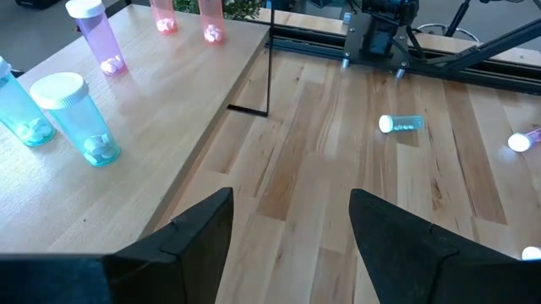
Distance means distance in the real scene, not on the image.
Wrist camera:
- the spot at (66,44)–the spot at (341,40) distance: 239.7 cm
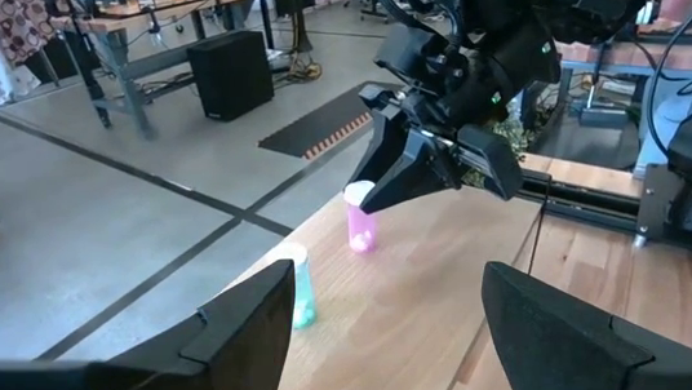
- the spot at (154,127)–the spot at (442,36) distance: 341.4 cm
